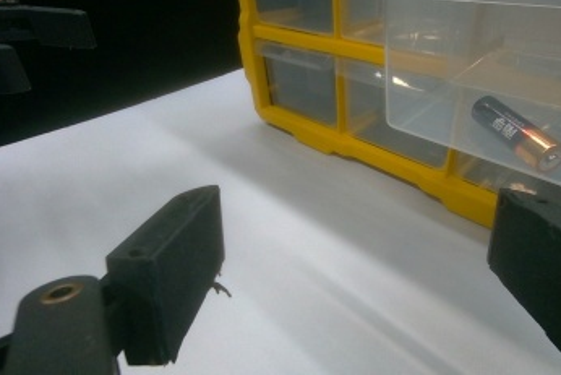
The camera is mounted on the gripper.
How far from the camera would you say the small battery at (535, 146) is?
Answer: 14 centimetres.
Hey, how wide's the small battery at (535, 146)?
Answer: 1 centimetre.
